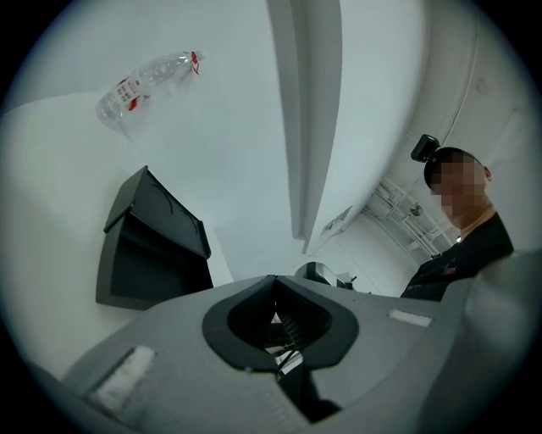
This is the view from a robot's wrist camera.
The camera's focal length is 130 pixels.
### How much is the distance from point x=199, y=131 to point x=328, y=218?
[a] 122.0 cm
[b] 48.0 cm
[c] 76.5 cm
[a] 122.0 cm

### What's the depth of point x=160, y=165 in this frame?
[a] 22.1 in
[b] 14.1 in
[b] 14.1 in

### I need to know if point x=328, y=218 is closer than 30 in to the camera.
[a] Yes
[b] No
[b] No

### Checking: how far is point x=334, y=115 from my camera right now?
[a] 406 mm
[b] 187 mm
[a] 406 mm

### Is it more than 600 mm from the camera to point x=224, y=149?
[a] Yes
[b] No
[b] No

